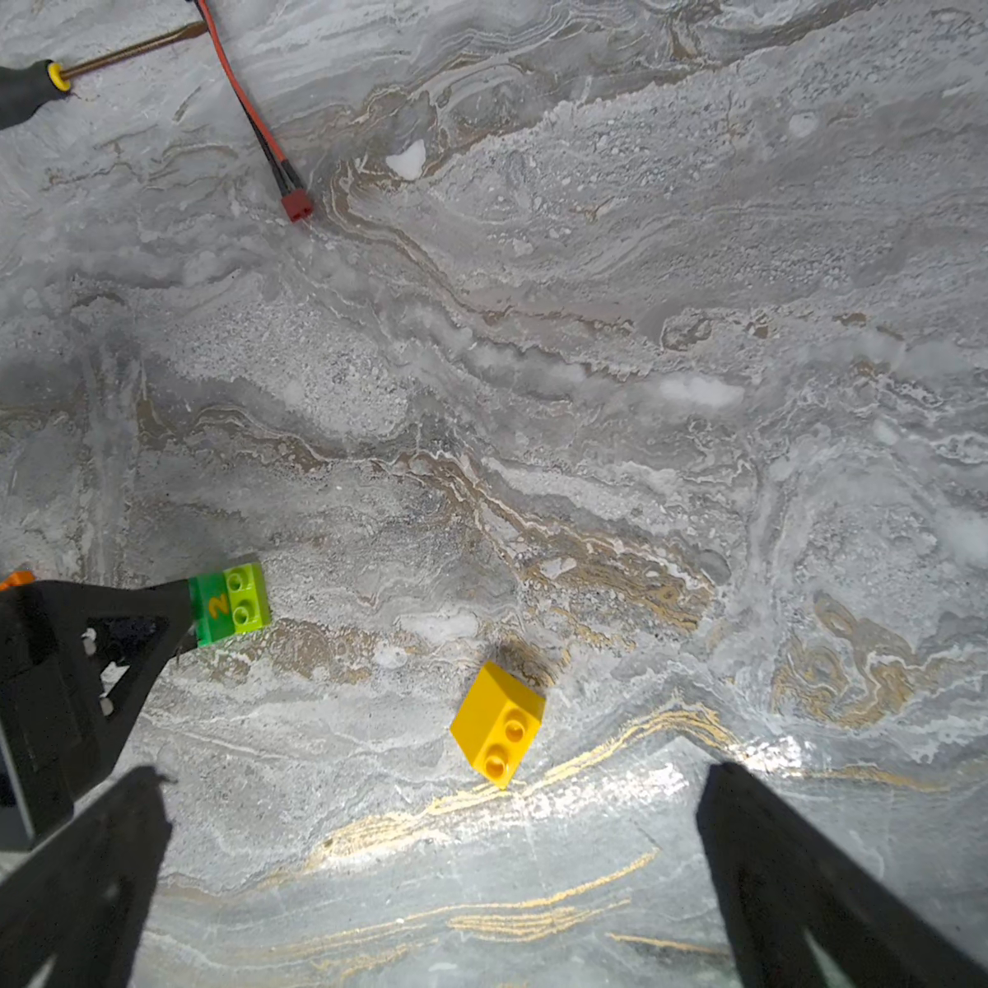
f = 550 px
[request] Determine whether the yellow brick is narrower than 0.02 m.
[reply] No
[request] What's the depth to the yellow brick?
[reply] 0.231 m
